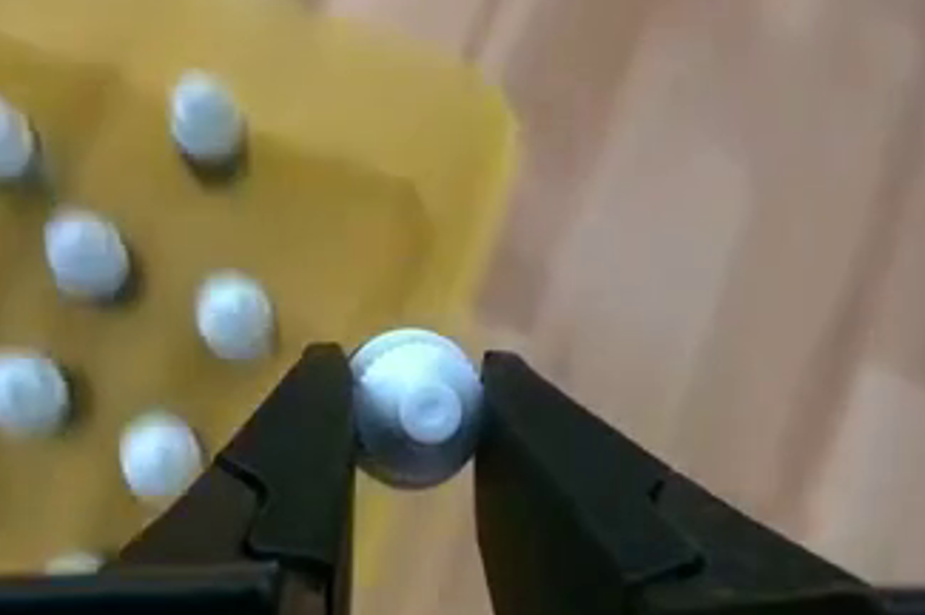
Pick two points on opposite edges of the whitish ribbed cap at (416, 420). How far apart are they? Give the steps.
Actual size: about 1.7 cm
Edge pixels: (416, 331), (416, 488)
Apparent size = 488 - 331 = 157 px
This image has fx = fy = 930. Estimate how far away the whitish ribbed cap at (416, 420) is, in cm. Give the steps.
Depth = focal length * actual size / apparent size = 930 * 1.7 / 157 = 10.1 cm
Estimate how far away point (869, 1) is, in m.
0.280
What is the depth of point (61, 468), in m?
0.241
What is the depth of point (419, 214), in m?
0.260
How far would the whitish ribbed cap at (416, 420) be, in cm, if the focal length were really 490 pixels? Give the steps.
Depth = focal length * actual size / apparent size = 490 * 1.7 / 157 = 5.3 cm
